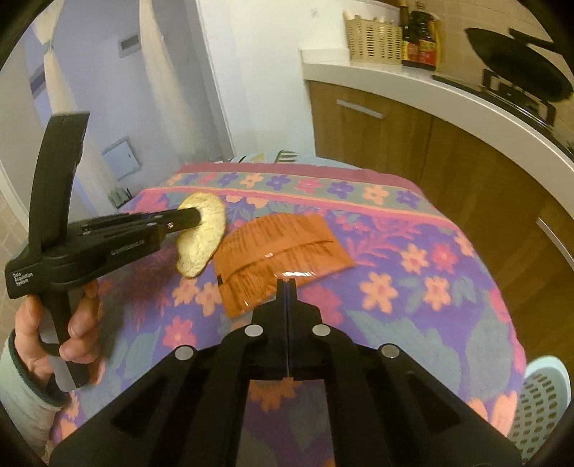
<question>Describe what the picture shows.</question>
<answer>A hand holds a black gripper over a table with a purple flowered cloth, on which lie a folded brown cloth and a pale yellowish object, with kitchen cabinets and a stove in the background.</answer>
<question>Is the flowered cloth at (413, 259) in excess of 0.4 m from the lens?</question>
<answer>nope</answer>
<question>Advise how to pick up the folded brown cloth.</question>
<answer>Pinch one edge and lift gently.</answer>
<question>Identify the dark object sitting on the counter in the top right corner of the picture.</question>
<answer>It is a black pan sitting on a stove.</answer>
